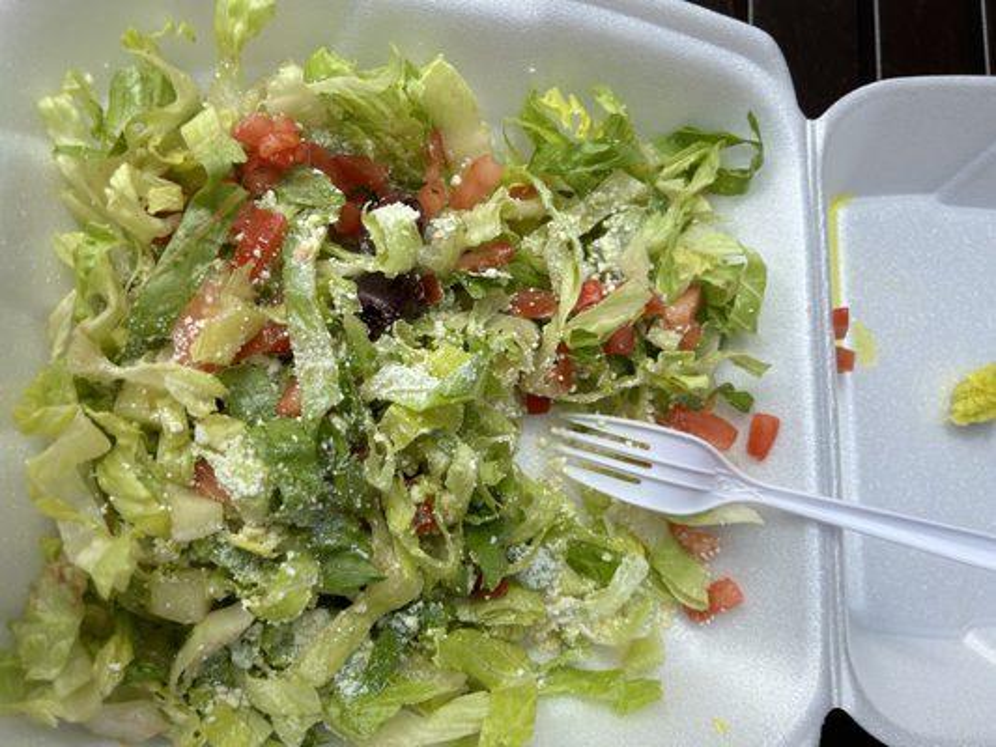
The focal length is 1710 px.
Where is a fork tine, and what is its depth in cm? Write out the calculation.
Position in the image: (626, 451)
Opposite edges: (550, 430), (714, 473)
Size in the image = sqrt((714 - 550)**2 + (473 - 430)**2) = 170 px
Real size ~ 4.9 cm
Distance = focal length * real size / size in the image = 1710 * 4.9 / 170 = 49.3 cm
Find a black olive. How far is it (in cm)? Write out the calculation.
Position in the image: (389, 299)
Opposite edges: (359, 312), (421, 286)
Size in the image = sqrt((421 - 359)**2 + (312 - 286)**2) = 67 px
Real size ~ 1.9 cm
Distance = focal length * real size / size in the image = 1710 * 1.9 / 67 = 48.5 cm
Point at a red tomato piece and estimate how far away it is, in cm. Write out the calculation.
Position in the image: (703, 426)
Opposite edges: (669, 413), (735, 439)
Size in the image = sqrt((735 - 669)**2 + (439 - 413)**2) = 71 px
Real size ~ 2.1 cm
Distance = focal length * real size / size in the image = 1710 * 2.1 / 71 = 50.6 cm
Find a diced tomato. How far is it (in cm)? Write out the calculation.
Position in the image: (195, 318)
Opposite edges: (174, 359), (217, 275)
Size in the image = sqrt((217 - 174)**2 + (359 - 275)**2) = 94 px
Real size ~ 2.6 cm
Distance = focal length * real size / size in the image = 1710 * 2.6 / 94 = 47.3 cm
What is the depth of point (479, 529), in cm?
48.3
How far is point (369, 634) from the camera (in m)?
0.482
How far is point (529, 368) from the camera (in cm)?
49.0
